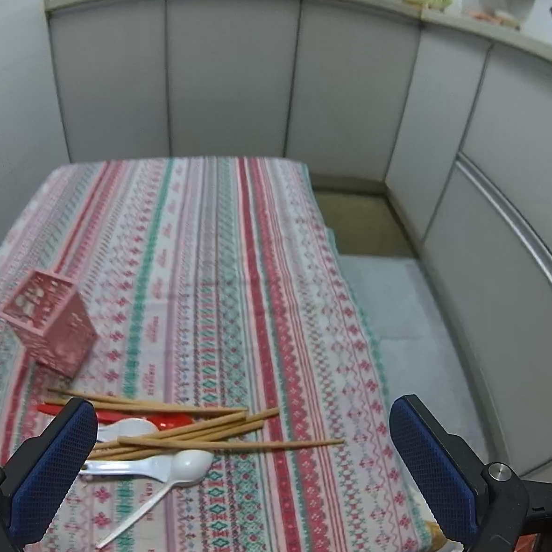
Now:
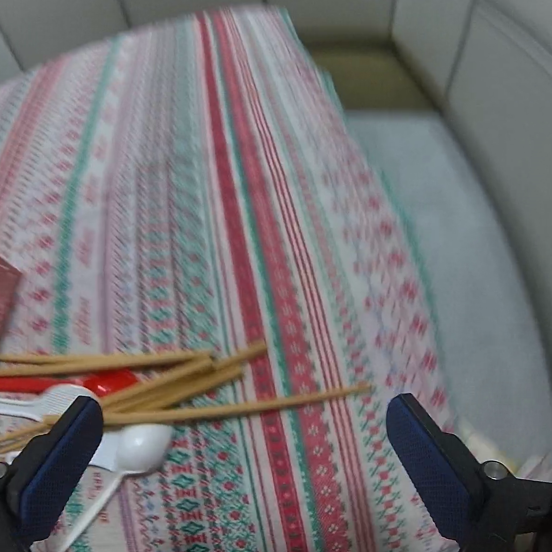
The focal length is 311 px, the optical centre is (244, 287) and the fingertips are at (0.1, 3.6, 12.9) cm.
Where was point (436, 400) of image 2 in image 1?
[387, 452]
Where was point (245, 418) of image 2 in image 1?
[262, 453]
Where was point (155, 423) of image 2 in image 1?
[201, 450]
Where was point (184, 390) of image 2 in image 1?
[223, 432]
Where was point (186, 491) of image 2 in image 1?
[217, 499]
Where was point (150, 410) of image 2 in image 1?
[199, 441]
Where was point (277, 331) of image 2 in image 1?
[286, 403]
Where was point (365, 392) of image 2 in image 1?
[340, 444]
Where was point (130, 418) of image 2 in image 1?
[184, 444]
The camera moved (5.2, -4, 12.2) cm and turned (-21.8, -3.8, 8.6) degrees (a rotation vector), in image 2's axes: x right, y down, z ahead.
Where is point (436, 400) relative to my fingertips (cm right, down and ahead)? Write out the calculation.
Same point in image 1: (387, 452)
Lens distortion: too large to triangulate
Depth ≈ 17.5 cm
Right of the camera ≈ 13.3 cm
Down from the camera ≈ 7.8 cm
Offset = (right, down, depth) − fingertips = (13.3, 7.8, 17.5) − (0.1, 3.6, 12.9) = (13.2, 4.2, 4.6) cm
Between the fingers? no
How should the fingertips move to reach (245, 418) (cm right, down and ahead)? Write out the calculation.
Same point in image 1: (262, 453)
Lens distortion: too large to triangulate
Depth ≈ 18.6 cm
Right of the camera ≈ 0.1 cm
Down from the camera ≈ 8.4 cm
Offset = (right, down, depth) − fingertips = (0.1, 8.4, 18.6) − (0.1, 3.6, 12.9) = (0.0, 4.8, 5.7) cm
Between the fingers? no
